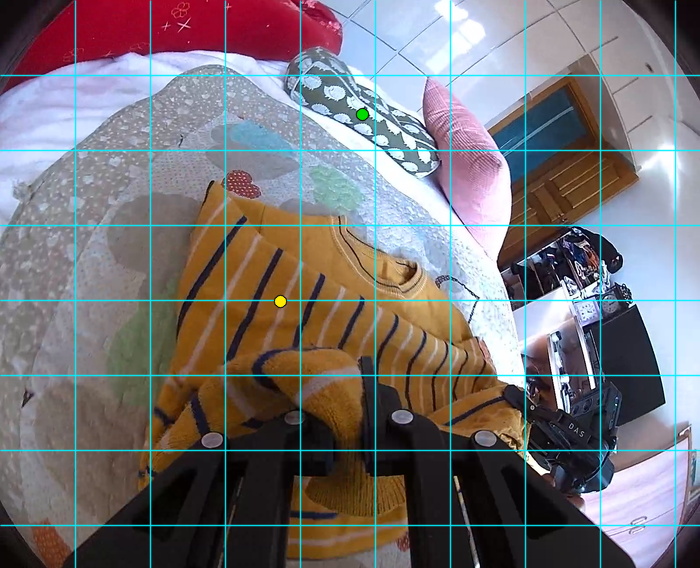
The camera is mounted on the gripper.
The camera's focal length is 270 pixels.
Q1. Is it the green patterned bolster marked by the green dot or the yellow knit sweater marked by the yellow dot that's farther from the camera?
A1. the green patterned bolster

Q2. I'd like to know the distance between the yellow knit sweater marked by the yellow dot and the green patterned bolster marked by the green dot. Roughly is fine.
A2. 45 centimeters

